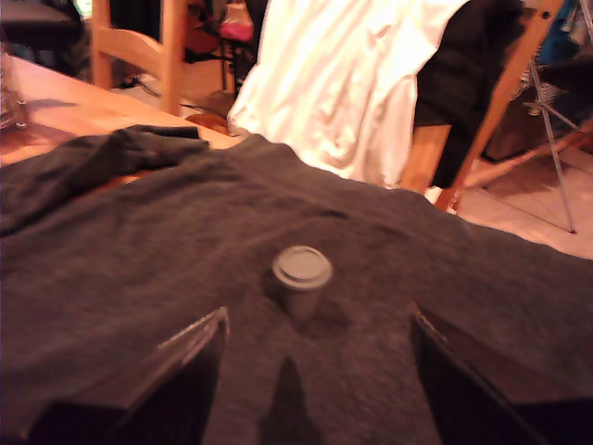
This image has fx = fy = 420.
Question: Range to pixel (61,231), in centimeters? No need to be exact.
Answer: That's 34 cm.

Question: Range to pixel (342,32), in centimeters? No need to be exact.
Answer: That's 57 cm.

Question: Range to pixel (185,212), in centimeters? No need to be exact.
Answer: That's 37 cm.

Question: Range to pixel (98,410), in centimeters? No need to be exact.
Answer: That's 7 cm.

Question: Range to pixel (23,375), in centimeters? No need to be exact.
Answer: That's 23 cm.

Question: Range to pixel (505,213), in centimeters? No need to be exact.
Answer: That's 180 cm.

